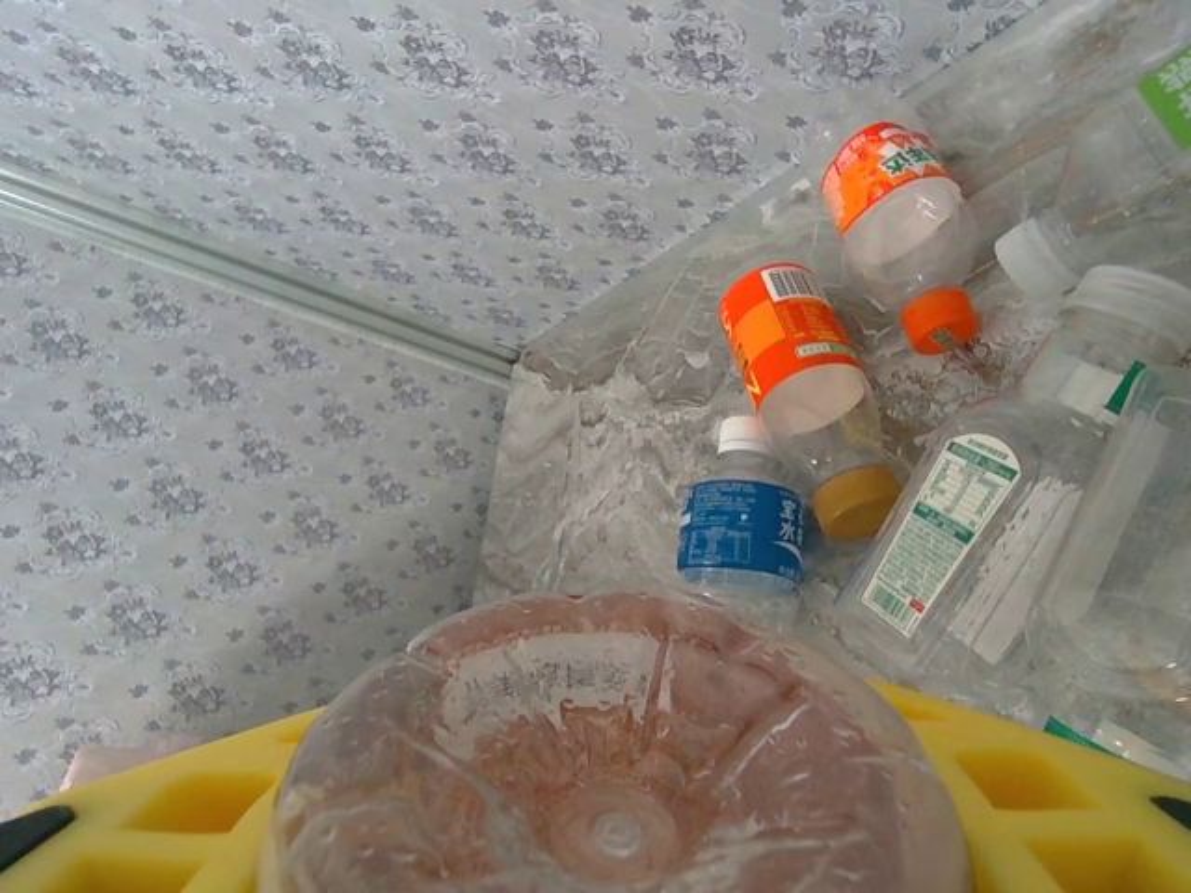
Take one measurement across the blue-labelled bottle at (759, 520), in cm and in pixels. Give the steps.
Physical size: about 6.0 cm
Edge pixels: (684, 512), (802, 526)
Apparent size = sqrt((802 - 684)^2 + (526 - 512)^2) = 119 px
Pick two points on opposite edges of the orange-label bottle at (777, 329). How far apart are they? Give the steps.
Physical size: about 5.6 cm
Edge pixels: (732, 349), (831, 307)
Apparent size = sqrt((831 - 732)^2 + (349 - 307)^2) = 108 px
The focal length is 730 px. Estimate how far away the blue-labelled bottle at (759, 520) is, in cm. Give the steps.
Distance = focal length * physical size / apparent size = 730 * 6.0 / 119 = 36.8 cm
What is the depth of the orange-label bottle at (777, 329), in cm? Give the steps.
Distance = focal length * physical size / apparent size = 730 * 5.6 / 108 = 37.9 cm
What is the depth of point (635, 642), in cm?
7.0
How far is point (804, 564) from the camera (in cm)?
39.0
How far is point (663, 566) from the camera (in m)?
0.495
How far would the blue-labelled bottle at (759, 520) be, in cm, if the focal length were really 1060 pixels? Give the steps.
Distance = focal length * physical size / apparent size = 1060 * 6.0 / 119 = 53.4 cm
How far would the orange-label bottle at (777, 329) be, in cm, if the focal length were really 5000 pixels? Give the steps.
Distance = focal length * physical size / apparent size = 5000 * 5.6 / 108 = 259.3 cm
